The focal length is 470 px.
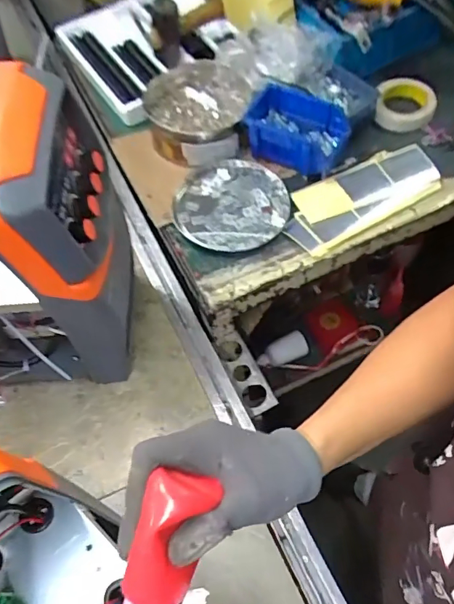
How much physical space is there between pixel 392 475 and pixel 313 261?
376mm

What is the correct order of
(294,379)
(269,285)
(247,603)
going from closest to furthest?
(247,603) < (269,285) < (294,379)

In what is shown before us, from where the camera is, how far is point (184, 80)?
1.034m

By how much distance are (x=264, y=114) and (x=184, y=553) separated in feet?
2.752

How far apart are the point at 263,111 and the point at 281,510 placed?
0.807 meters

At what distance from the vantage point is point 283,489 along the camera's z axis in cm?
27.5

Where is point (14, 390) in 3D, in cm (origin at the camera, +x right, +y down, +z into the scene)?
(-31.4, 13.6, 69.6)

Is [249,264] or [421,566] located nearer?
[421,566]

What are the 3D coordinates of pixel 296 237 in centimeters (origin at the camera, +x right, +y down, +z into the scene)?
(11.7, -9.7, 81.1)

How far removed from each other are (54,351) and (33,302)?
160mm

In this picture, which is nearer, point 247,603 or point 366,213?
point 247,603

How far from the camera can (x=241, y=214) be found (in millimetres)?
841

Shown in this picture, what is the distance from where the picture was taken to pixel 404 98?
96.7 centimetres

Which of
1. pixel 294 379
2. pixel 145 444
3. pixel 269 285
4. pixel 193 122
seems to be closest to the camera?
pixel 145 444

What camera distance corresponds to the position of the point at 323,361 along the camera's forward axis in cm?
110.7

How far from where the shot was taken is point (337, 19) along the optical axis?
3.431ft

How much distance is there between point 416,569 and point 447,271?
0.947 m

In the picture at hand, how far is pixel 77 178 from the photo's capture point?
55.3 centimetres

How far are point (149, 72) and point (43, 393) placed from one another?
26.36 inches

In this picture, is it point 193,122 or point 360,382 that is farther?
point 193,122

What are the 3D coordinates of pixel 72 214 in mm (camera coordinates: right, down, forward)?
(-158, -82, 529)

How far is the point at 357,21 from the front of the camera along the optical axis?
100.0cm

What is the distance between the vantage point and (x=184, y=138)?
87.9cm
